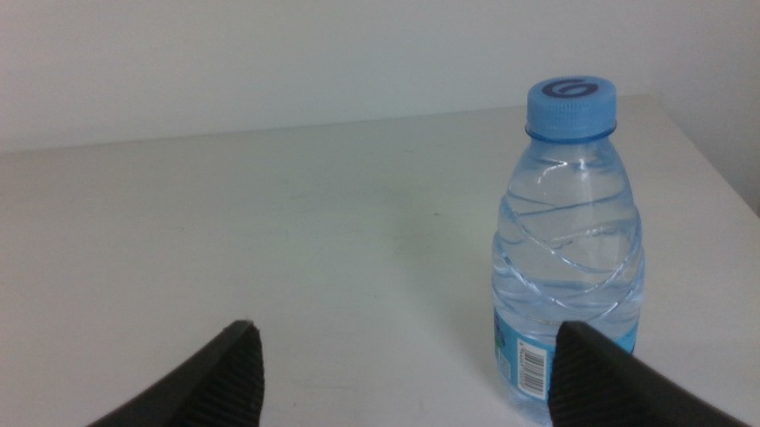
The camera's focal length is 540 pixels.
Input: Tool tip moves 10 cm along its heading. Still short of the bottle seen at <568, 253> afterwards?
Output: no
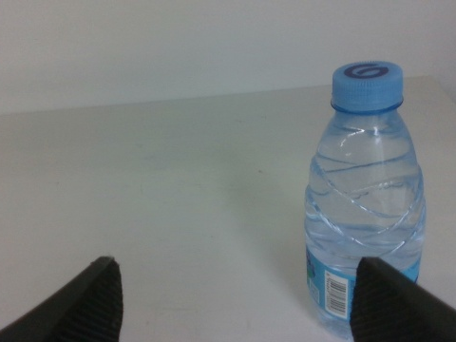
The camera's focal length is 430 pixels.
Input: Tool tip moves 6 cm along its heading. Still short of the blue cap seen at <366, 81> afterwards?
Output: yes
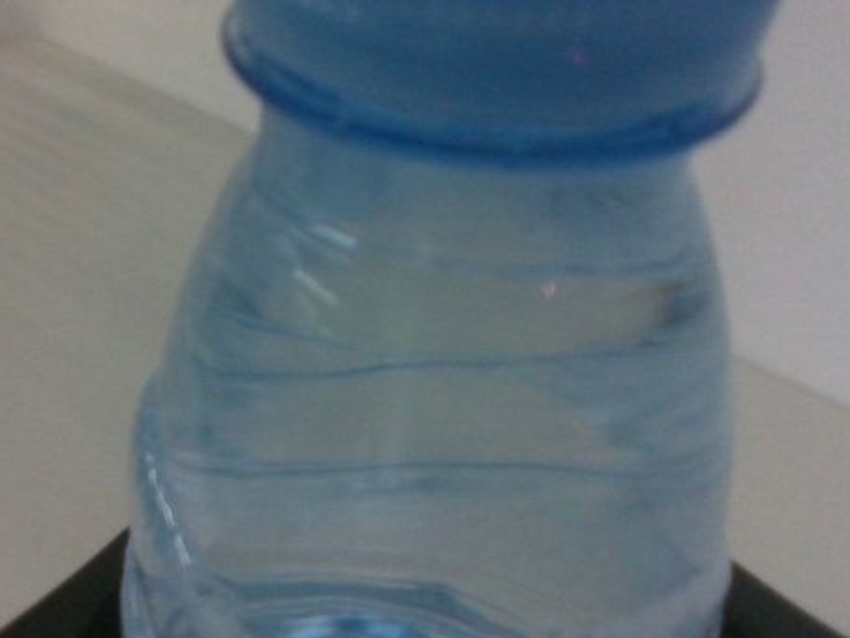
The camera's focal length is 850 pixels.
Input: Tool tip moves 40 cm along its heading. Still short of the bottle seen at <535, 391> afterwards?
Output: no
